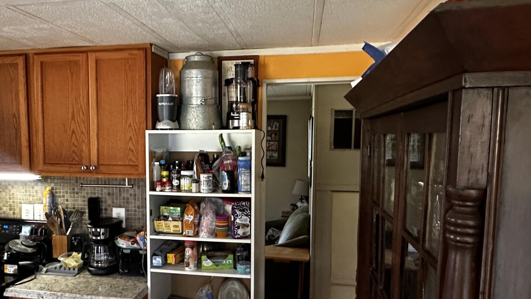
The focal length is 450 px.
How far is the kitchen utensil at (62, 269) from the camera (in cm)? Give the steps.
Edges: (43, 266), (81, 271)
Real span ≈ 25.1 cm
Apparent span = √((81 − 43)² + (271 − 266)²) = 38 px
Distance = focal length × real span ÷ apparent span = 450 × 25.1 ÷ 38 = 297.2 cm
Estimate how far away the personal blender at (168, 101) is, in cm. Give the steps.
Edges: (167, 66), (166, 129)
Real span ≈ 37.0 cm
Apparent span = √((167 − 166)² + (129 − 66)²) = 63 px
Distance = focal length × real span ÷ apparent span = 450 × 37.0 ÷ 63 = 264.3 cm
